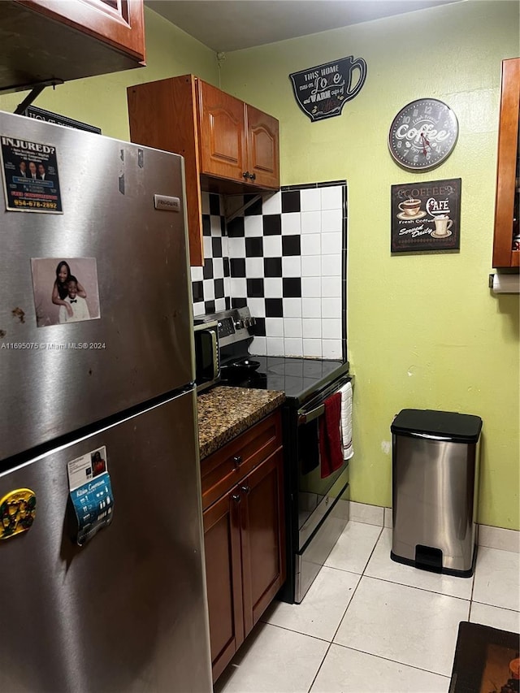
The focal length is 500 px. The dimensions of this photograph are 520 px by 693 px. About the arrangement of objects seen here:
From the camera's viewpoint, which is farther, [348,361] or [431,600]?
[348,361]

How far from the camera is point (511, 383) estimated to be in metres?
2.40

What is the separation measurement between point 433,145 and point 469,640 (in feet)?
6.62

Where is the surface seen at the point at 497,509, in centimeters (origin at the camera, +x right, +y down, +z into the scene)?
(119, 82, 253)

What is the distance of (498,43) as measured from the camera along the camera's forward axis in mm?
2201

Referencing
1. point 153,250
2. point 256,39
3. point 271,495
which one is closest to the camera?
point 153,250

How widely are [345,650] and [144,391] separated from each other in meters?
1.49

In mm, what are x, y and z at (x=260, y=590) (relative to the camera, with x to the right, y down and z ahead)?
(2, 947, 1956)

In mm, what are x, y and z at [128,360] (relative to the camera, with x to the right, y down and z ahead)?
(-265, 28, 1017)

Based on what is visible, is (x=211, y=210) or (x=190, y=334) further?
(x=211, y=210)

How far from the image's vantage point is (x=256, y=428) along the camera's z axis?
187 cm

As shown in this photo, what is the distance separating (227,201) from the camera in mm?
2816

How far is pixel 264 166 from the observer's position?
8.30 feet

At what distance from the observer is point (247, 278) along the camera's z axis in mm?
2850

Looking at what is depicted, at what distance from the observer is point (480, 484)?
8.33ft

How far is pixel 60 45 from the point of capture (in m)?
1.08

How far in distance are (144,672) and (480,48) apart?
263 cm

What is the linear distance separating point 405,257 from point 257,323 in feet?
2.92

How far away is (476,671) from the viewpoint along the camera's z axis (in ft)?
4.56

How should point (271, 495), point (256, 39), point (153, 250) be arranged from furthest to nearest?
point (256, 39) > point (271, 495) > point (153, 250)

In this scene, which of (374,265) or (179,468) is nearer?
(179,468)

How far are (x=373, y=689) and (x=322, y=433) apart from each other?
0.97 metres

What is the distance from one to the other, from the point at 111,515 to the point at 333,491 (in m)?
1.75
